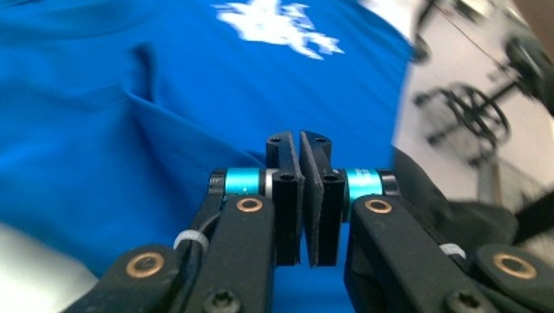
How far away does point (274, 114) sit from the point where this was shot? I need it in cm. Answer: 18.4 centimetres
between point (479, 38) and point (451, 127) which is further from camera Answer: point (479, 38)
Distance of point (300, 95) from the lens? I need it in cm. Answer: 20.2 centimetres
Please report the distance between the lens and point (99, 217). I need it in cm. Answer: 11.9 centimetres
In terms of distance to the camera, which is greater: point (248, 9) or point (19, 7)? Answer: point (248, 9)
